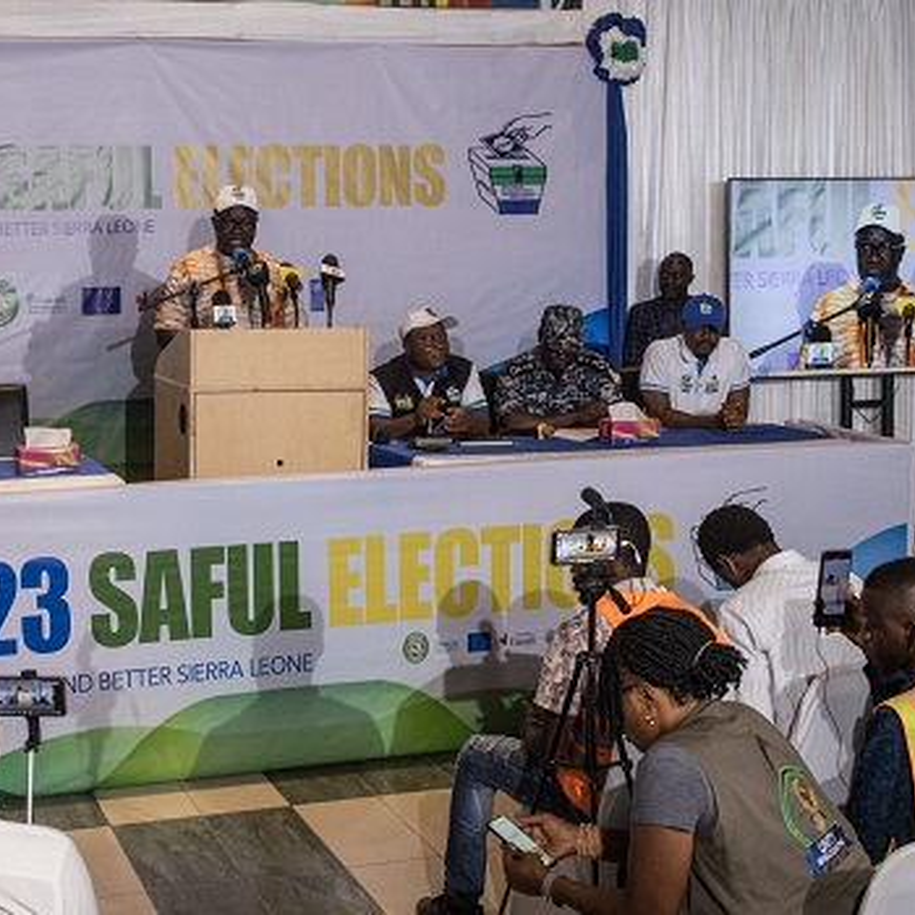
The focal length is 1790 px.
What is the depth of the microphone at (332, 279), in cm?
704.7
